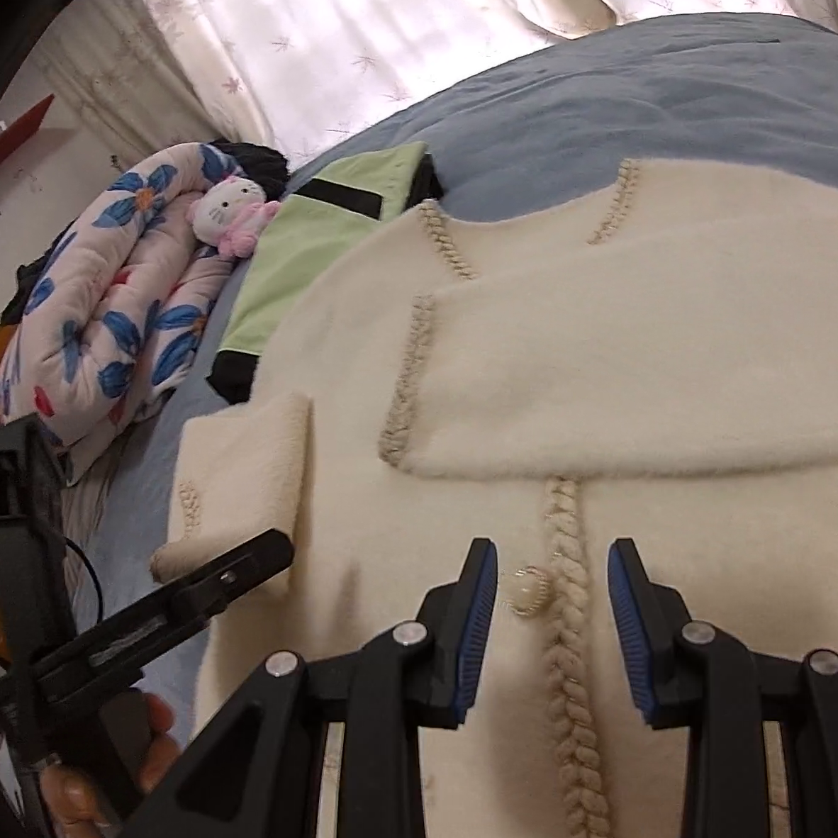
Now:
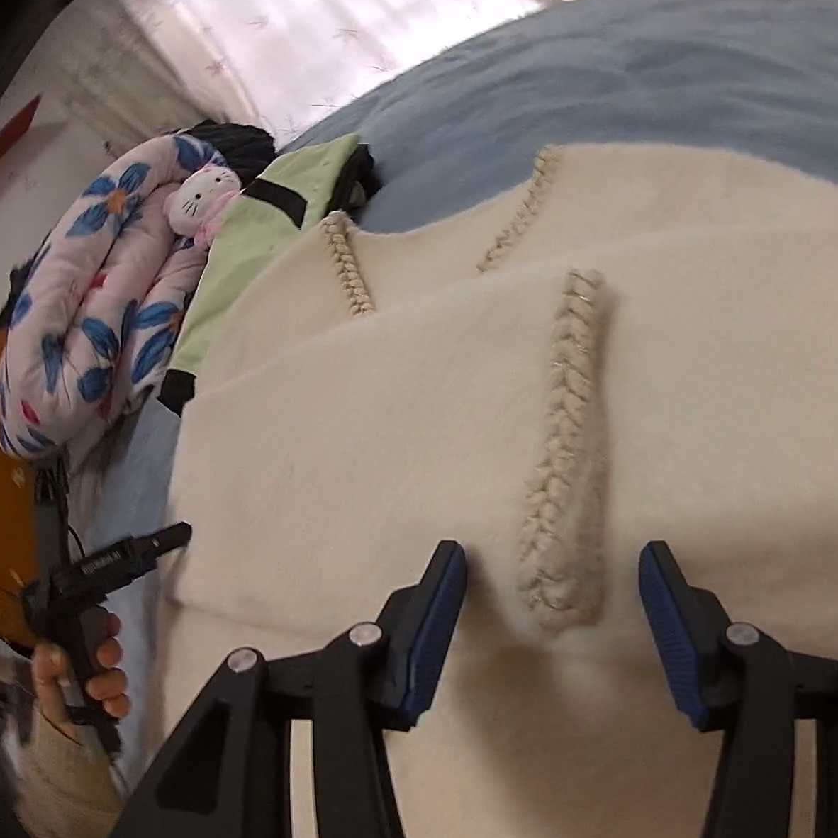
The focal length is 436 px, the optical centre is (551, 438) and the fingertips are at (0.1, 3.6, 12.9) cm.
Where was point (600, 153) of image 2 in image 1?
[672, 165]
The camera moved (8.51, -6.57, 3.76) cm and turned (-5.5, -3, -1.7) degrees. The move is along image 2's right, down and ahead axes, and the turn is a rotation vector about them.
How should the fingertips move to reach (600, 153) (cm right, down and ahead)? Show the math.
Match in image 1: (672, 165)
Lens distortion: too large to triangulate
Estimated depth: about 22.1 cm
Right of the camera: about 3.0 cm
Down from the camera: about -17.2 cm
Offset = (right, down, depth) - fingertips = (3.0, -17.2, 22.1) - (0.1, 3.6, 12.9) = (2.9, -20.8, 9.2) cm
Between the fingers? no
